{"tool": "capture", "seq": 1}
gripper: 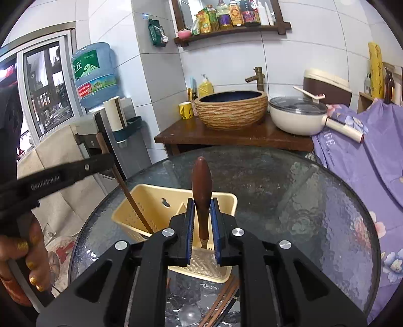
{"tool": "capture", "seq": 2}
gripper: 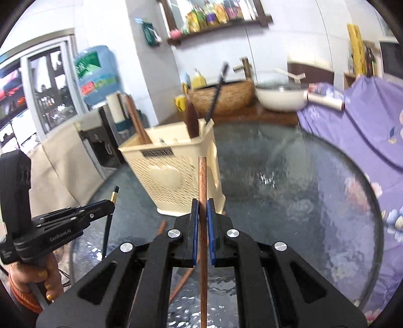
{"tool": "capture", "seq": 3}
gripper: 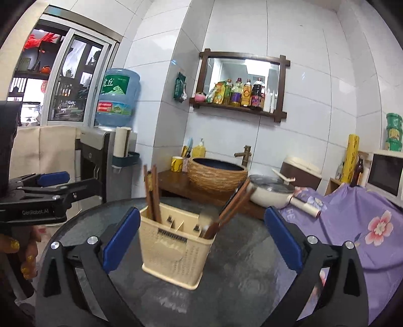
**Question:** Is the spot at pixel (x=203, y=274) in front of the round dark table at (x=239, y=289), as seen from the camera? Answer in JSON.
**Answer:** {"result": false}

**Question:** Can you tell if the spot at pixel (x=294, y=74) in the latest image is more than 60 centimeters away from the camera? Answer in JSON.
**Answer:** {"result": true}

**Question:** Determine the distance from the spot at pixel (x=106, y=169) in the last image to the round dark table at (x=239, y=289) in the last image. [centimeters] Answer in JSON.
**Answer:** {"result_cm": 88.9}

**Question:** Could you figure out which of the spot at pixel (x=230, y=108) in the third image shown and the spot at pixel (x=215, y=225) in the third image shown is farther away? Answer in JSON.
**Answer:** {"result": "spot at pixel (x=230, y=108) in the third image shown"}

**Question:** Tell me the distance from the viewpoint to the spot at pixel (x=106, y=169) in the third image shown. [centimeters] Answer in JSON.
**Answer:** {"result_cm": 80.6}

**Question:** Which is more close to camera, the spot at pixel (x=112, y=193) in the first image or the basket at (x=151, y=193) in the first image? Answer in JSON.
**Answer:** {"result": "basket at (x=151, y=193) in the first image"}

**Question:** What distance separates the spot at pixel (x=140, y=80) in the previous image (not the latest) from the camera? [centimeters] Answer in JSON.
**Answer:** {"result_cm": 81.0}

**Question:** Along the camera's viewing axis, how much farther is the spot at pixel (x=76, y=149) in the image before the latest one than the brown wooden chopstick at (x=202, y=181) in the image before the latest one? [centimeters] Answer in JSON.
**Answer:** {"result_cm": 70.6}

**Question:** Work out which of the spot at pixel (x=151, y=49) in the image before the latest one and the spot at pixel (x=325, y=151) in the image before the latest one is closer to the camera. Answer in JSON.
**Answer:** {"result": "spot at pixel (x=325, y=151) in the image before the latest one"}

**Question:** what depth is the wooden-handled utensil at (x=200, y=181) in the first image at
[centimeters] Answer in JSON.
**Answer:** {"result_cm": 11.0}

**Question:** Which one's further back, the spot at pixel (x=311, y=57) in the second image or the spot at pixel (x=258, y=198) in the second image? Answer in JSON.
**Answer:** {"result": "spot at pixel (x=311, y=57) in the second image"}

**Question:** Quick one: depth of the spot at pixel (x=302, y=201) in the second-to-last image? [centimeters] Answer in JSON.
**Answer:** {"result_cm": 23.9}

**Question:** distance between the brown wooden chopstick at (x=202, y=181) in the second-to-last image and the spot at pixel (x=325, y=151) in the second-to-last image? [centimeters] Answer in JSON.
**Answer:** {"result_cm": 40.0}

